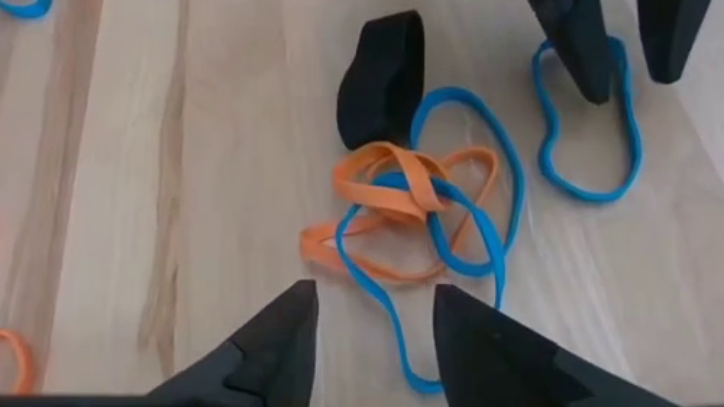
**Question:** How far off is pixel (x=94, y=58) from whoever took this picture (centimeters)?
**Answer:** 22.0 centimeters from the camera.

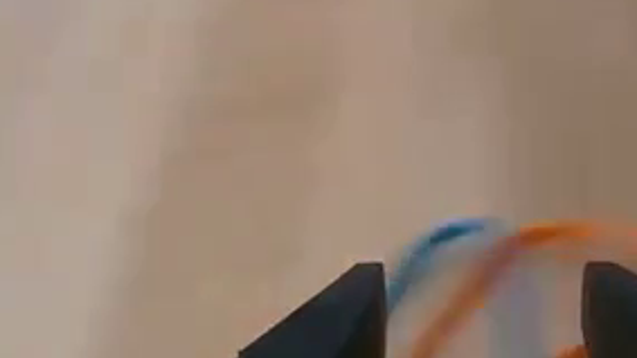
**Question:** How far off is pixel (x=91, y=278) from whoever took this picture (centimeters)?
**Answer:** 19.3 centimeters from the camera.

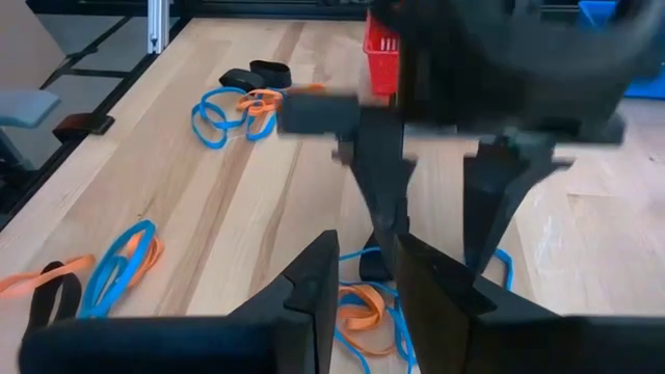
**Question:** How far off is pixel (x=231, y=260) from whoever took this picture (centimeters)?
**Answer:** 25.4 centimeters from the camera.

